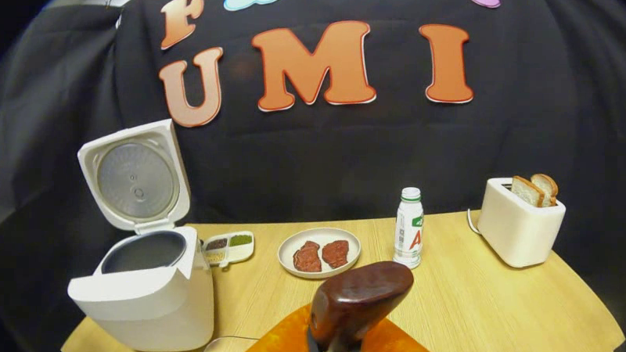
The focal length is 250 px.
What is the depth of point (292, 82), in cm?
70.0
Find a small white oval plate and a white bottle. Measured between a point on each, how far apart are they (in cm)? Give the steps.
Small white oval plate: pixel (320, 235), depth ≈ 68.8 cm
White bottle: pixel (408, 244), depth ≈ 49.4 cm
Offset across the image ≈ 19.0 cm
Depth offset = 68.8 - 49.4 = 19.4 cm
Straight-line distance = √(offset across the image² + depth offset²) = √(19.0² + 19.4²) = 27.2 cm
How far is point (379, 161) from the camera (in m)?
0.778
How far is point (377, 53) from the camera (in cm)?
63.6
